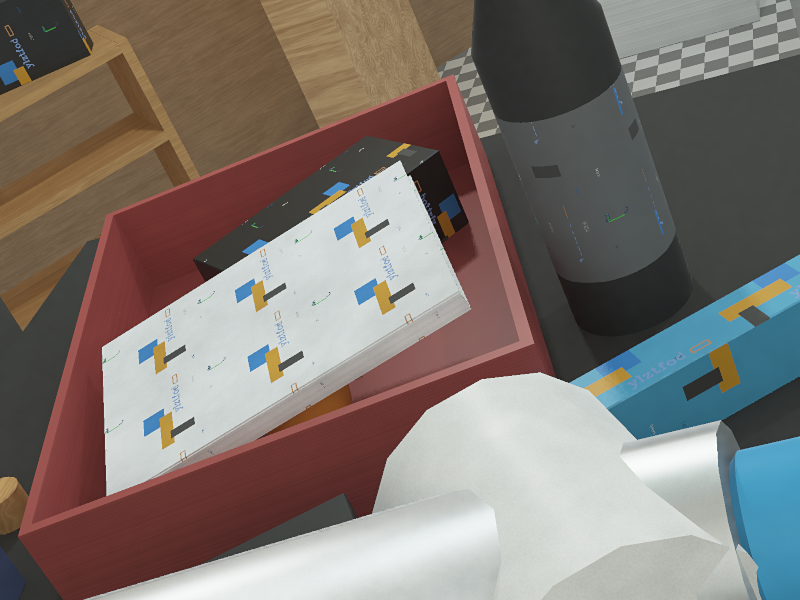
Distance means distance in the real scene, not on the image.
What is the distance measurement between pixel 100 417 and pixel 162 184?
9.076 ft

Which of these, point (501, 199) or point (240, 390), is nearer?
point (240, 390)

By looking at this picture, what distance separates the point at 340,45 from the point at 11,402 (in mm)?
1958

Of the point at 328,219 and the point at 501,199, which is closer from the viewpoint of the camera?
the point at 328,219

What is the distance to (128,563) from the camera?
0.74 meters

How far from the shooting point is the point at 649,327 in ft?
2.61

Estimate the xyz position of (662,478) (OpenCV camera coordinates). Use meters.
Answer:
(0.088, 0.060, 0.448)

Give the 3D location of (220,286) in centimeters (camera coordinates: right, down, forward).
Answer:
(-11.6, -0.9, 86.4)

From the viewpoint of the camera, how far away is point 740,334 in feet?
2.24

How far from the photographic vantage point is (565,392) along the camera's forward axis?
0.51 metres

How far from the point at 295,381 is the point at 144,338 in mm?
163

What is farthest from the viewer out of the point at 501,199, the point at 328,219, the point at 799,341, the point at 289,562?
the point at 501,199

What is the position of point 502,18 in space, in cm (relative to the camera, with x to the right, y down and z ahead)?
(5.4, -14.9, 70.9)

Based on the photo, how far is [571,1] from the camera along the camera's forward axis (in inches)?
27.90

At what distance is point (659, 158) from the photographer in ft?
3.15

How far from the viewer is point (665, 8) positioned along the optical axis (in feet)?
10.89

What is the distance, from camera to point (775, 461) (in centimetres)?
44.7

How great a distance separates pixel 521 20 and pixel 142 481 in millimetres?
330

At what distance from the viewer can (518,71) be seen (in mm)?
714

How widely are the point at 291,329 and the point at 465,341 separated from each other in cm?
12.6

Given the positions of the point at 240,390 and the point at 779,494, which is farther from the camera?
the point at 240,390

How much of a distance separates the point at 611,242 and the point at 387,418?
169 mm

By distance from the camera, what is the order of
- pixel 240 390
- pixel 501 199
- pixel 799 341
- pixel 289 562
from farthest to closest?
pixel 501 199 → pixel 240 390 → pixel 799 341 → pixel 289 562
